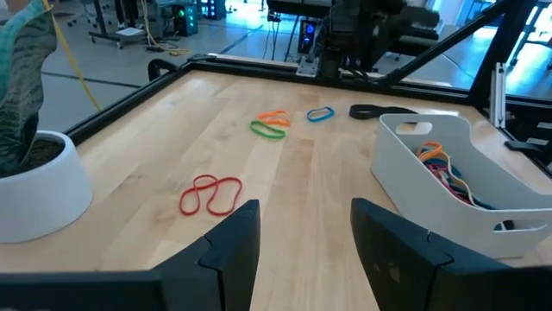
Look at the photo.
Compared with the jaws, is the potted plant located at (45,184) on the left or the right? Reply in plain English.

With respect to the fingers, the potted plant located at (45,184) is located on the left.

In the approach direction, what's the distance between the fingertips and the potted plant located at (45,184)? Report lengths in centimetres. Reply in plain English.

Counting only the direction the gripper points, the potted plant located at (45,184) is ahead of the jaw tips by 13.7 cm.

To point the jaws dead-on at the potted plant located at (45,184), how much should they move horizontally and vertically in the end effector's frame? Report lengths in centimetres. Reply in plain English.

To center the potted plant located at (45,184) on the tool axis, the gripper moves 22.8 cm to the left and 5.5 cm down.

